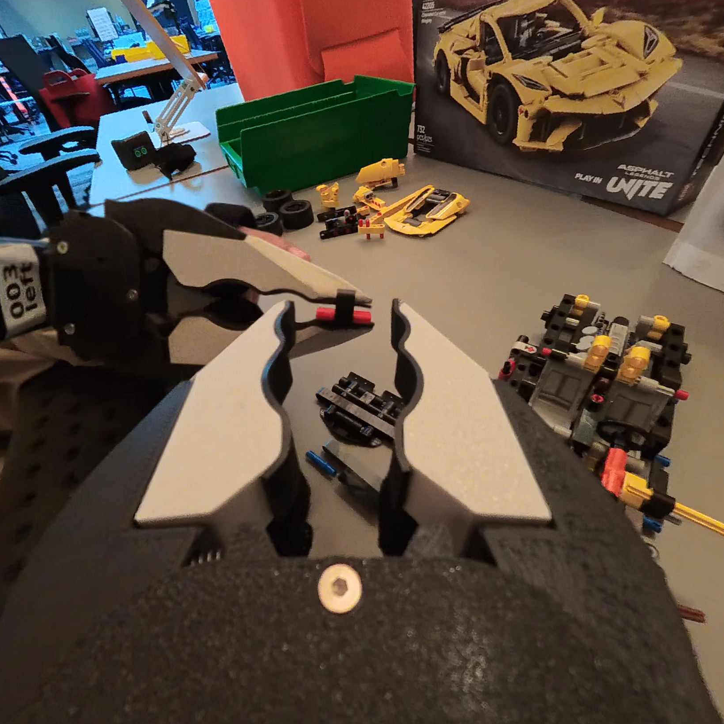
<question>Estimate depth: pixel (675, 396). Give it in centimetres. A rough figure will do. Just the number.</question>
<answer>20</answer>
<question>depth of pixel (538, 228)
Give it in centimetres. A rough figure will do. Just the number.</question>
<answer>40</answer>
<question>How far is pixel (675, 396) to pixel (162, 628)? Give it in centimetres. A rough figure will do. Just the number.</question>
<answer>24</answer>
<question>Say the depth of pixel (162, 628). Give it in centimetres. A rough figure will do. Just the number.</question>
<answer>5</answer>
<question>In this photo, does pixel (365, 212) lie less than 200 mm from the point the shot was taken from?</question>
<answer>No.</answer>
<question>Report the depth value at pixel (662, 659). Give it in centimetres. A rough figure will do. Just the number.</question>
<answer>5</answer>
